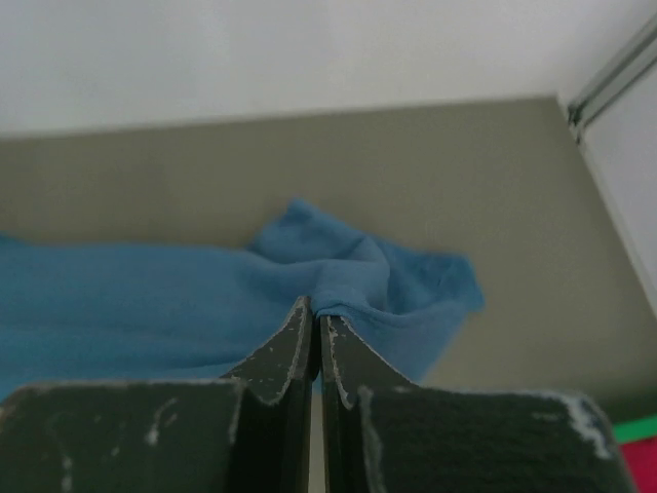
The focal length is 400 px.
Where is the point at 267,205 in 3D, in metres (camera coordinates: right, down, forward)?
(-0.060, -0.043, 0.395)

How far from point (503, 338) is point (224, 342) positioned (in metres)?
0.254

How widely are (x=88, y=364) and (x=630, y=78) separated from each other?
0.613m

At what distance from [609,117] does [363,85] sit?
0.318 m

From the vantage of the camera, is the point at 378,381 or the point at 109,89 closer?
the point at 378,381

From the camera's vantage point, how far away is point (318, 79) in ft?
1.308

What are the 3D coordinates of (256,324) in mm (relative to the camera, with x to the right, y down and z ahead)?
(-58, 60, 325)

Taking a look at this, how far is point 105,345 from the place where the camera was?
308 mm

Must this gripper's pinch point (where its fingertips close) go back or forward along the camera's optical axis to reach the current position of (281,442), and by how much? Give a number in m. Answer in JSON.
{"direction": "back", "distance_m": 0.099}

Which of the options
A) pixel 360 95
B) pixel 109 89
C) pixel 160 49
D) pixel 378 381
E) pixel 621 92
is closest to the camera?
pixel 378 381

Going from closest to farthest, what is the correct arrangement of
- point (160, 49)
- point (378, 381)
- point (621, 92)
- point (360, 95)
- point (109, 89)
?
point (378, 381), point (160, 49), point (109, 89), point (360, 95), point (621, 92)

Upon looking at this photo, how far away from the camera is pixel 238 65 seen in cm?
36.5

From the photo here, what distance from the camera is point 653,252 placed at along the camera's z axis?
45.8 centimetres

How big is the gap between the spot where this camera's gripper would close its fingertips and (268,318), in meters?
0.187

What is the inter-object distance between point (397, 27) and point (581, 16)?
0.187 metres

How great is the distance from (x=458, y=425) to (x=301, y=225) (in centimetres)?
34.6

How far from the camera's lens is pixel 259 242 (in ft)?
1.202

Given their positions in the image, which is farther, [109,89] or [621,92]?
[621,92]

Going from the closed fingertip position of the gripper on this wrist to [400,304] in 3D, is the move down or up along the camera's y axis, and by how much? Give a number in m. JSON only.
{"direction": "down", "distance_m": 0.029}

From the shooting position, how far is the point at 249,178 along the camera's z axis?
0.403 m

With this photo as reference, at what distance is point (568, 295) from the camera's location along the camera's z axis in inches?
15.74

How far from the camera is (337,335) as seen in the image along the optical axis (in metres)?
0.104

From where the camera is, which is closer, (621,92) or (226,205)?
(226,205)

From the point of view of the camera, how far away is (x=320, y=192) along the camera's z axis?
0.407 m

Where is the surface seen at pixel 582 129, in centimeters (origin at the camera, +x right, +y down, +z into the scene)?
(33.1, -15.6, 51.7)

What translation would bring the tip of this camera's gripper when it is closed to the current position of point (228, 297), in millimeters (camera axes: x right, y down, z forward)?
(-79, 19, 185)

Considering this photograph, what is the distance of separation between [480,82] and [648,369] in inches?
13.28
